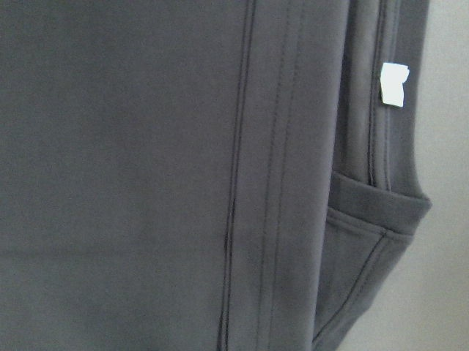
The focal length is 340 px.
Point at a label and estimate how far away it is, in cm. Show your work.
Position in the image: (393, 84)
Edge pixels: (389, 104), (396, 63)
Size in the image = √((396 - 389)² + (104 - 63)²) = 42 px
Real size ≈ 1.9 cm
Distance = focal length × real size / size in the image = 340 × 1.9 / 42 = 15.4 cm
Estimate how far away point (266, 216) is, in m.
0.158
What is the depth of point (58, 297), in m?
0.155
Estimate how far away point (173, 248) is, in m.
0.157
